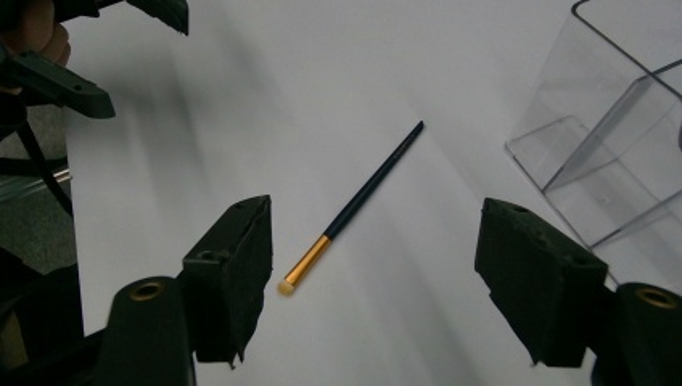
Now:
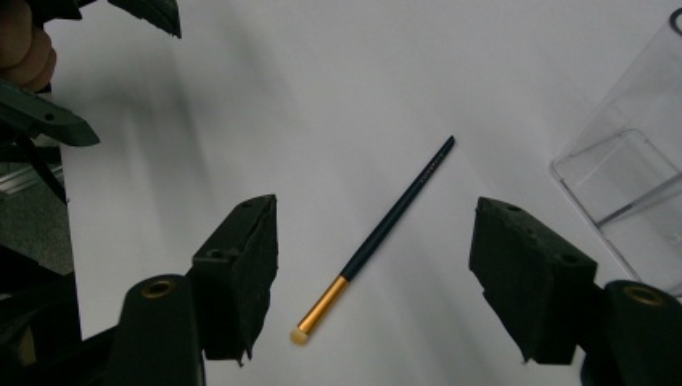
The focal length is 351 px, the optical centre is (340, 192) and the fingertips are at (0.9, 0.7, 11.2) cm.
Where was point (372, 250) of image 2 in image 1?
[350, 216]
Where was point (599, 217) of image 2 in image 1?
[543, 184]
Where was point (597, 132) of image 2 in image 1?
[541, 118]
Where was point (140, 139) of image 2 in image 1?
[142, 130]
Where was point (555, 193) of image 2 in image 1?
[510, 168]
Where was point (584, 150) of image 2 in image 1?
[531, 132]
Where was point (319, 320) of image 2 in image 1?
[304, 274]
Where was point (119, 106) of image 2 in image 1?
[123, 101]
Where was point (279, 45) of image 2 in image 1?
[269, 48]
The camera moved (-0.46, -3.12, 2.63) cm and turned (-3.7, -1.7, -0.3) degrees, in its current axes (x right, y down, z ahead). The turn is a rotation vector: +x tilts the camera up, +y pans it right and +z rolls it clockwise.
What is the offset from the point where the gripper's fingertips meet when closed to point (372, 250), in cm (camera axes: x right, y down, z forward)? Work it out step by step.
Same point in image 1: (350, 216)
Lens distortion: small
With the camera's turn undone = (350, 216) rotated by (3.7, 1.7, 0.3) degrees = (360, 193)
Shift in y = 193 - 250 = -57 px
Pixels from centre = 193 - 192 = 1 px
Depth = (focal length * move down - pixels from centre * move ahead) / shift = (351 * (-3.12) - 1 * 2.63) / (-57) = (-1095.12 - 2.63) / (-57) = -1097.75 / (-57) = 19.3 cm
Right of the camera = (x - centre x) * depth / focal length = (372 - 340) * 19.3 / 351 = 1.8 cm
Down from the camera = (y - centre y) * depth / focal length = (250 - 192) * 19.3 / 351 = 3.2 cm
From the fingertips = (right, down, depth) - fingertips = (1.8, 3.2, 19.3) - (0.9, 0.7, 11.2) = (0.9, 2.5, 8.1) cm
If I closed now, would that point be between the fingertips? no
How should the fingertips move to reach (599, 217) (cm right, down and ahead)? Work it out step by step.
Same point in image 1: (543, 184)
Lens distortion: small
With the camera's turn undone = (543, 184) rotated by (3.7, 1.7, 0.3) degrees = (558, 162)
Shift in y = 162 - 217 = -55 px
Pixels from centre = 162 - 192 = -30 px
Depth = (focal length * move down - pixels from centre * move ahead) / shift = (351 * (-3.12) - (-30) * 2.63) / (-55) = (-1095.12 - (-78.9)) / (-55) = -1016.22 / (-55) = 18.5 cm
Right of the camera: about 13.8 cm
Down from the camera: about 1.3 cm
From the fingertips = (right, down, depth) - fingertips = (13.8, 1.3, 18.5) - (0.9, 0.7, 11.2) = (12.9, 0.6, 7.3) cm
If I closed now, would that point be between the fingertips? no
